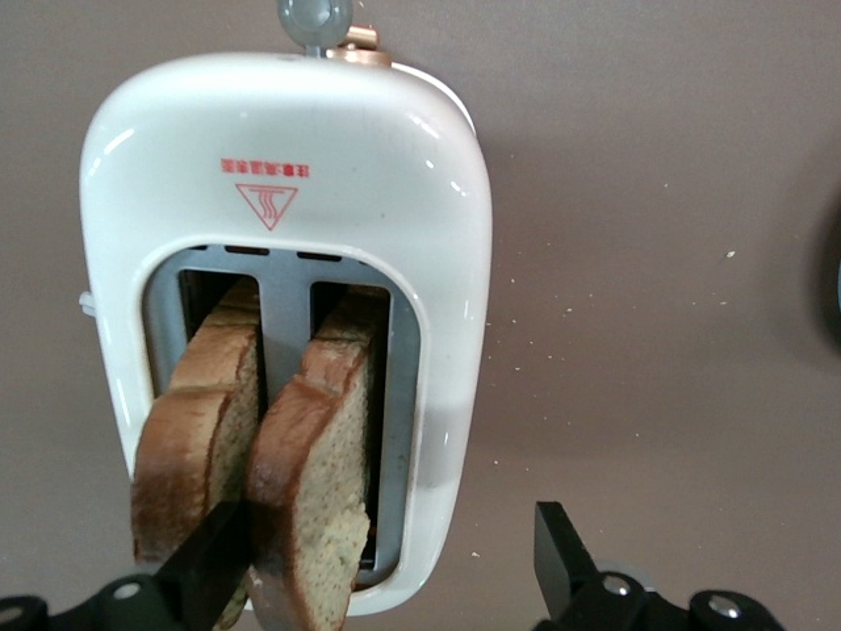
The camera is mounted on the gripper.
How far is the light brown wholemeal bread slice at (305, 487) from where the fingertips are? (Unit: cm)
3.6 cm
